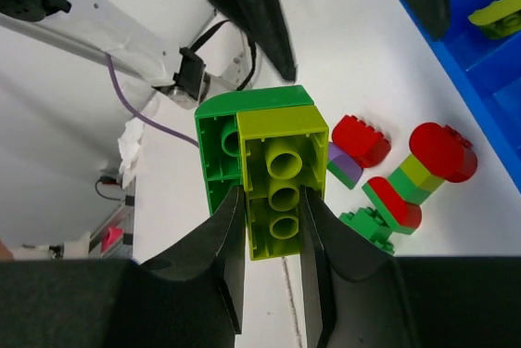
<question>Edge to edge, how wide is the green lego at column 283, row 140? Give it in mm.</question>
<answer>Approximately 31 millimeters</answer>
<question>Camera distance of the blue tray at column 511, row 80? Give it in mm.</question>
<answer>Approximately 335 millimeters</answer>
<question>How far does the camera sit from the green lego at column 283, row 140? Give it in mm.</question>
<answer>Approximately 133 millimeters</answer>
